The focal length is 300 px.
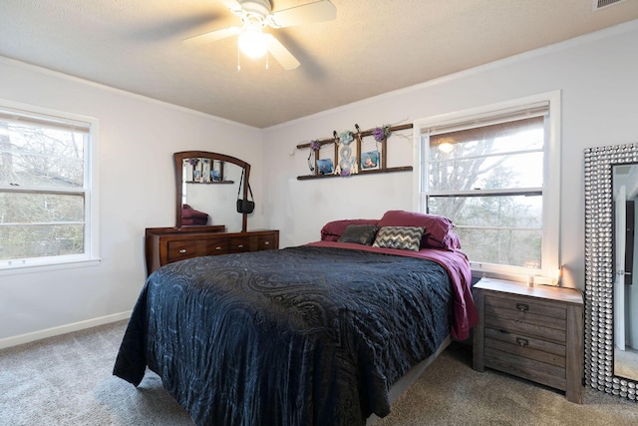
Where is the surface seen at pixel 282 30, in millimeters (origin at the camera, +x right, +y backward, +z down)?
(-261, -2135, -1307)

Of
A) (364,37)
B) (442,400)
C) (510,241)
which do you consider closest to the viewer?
(442,400)

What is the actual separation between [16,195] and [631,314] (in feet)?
16.3

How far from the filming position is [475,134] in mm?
2826

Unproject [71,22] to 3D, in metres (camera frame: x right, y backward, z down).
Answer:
(-1.72, -2.07, -1.32)

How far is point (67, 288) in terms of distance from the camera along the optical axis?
292 cm

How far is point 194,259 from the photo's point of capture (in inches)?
79.8

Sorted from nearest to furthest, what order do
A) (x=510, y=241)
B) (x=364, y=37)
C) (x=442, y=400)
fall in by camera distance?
(x=442, y=400) < (x=364, y=37) < (x=510, y=241)

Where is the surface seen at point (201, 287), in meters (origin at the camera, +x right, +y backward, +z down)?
(-0.61, -1.54, 0.39)

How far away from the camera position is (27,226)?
280 centimetres

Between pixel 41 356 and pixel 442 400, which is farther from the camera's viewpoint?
pixel 41 356

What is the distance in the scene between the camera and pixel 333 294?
4.18ft

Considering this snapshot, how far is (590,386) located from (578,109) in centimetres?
197

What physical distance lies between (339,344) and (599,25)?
2.81m

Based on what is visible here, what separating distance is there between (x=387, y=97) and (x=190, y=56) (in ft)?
6.57

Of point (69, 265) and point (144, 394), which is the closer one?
point (144, 394)

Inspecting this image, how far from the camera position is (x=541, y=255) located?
2410 millimetres

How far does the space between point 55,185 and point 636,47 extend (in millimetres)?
4949

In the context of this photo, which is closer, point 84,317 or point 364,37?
point 364,37

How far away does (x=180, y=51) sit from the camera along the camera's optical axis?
243cm

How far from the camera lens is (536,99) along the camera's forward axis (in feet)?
7.95

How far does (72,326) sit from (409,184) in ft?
12.0

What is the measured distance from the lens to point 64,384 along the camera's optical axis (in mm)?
2008
